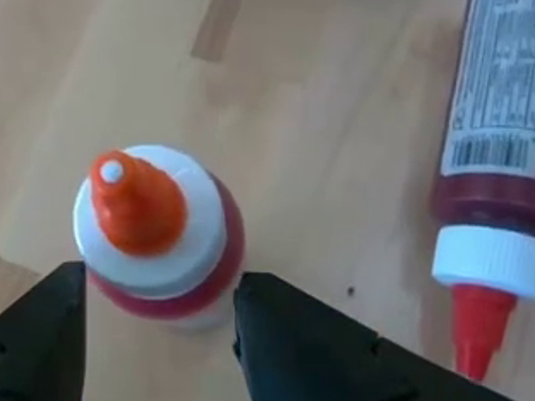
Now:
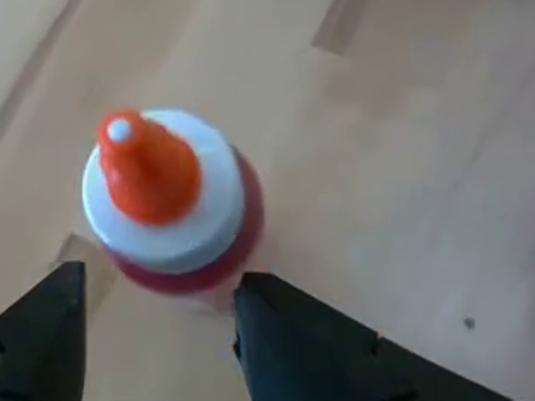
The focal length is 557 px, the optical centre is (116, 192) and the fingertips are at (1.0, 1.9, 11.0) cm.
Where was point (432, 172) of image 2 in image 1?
[306, 158]
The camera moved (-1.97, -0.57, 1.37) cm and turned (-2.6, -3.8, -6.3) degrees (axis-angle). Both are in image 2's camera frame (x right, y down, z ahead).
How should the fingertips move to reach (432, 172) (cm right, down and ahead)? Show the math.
In image 1: (306, 158)
Lens distortion: small
With the camera's turn undone = (306, 158) rotated by (2.6, 3.8, 6.3) degrees = (353, 155)
Shift in x = 353 - 432 = -79 px
Pixels from centre = 353 - 116 = 237 px
Depth = (focal length * move right - pixels from centre * move ahead) / shift = (557 * (-1.97) - 237 * 1.37) / (-79) = (-1097.29 - 324.69) / (-79) = -1421.98 / (-79) = 18.0 cm
Right of the camera = (x - centre x) * depth / focal length = (432 - 116) * 18.0 / 557 = 10.2 cm
Down from the camera = (y - centre y) * depth / focal length = (172 - 192) * 18.0 / 557 = -0.6 cm
Offset = (right, down, depth) - fingertips = (10.2, -0.6, 18.0) - (1.0, 1.9, 11.0) = (9.2, -2.5, 7.0) cm
Would closing now pinch that exact spot? no
